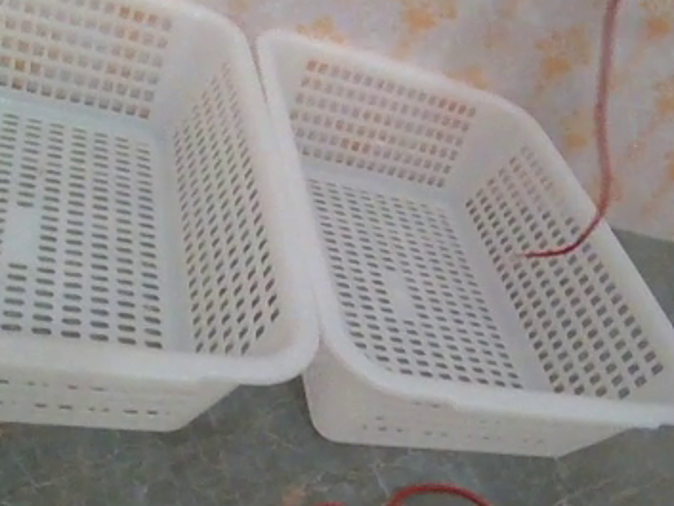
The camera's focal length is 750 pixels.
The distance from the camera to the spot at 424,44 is 63.2cm.
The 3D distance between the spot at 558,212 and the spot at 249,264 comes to 29.0cm.
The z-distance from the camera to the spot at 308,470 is 42.8cm.
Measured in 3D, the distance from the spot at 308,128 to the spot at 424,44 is 12.0cm.
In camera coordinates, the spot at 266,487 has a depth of 40.8cm.
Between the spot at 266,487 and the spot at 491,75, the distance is 42.3cm.
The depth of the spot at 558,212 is 59.8cm.
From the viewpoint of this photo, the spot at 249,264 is 41.8cm away.
